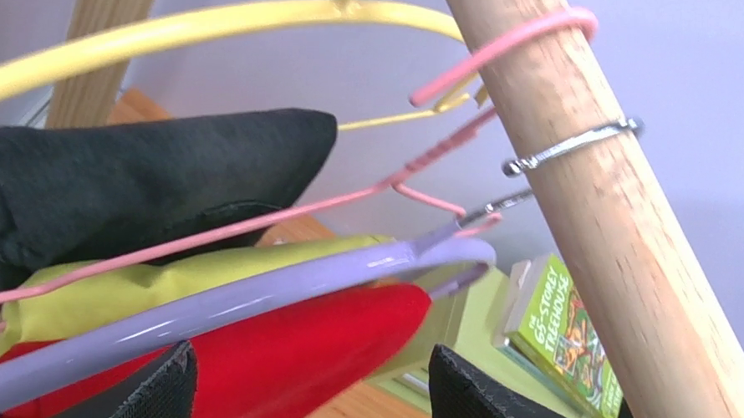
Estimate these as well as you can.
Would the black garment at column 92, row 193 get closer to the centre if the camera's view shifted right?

No.

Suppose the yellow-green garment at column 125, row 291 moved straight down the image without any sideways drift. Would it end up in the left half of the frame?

Yes.

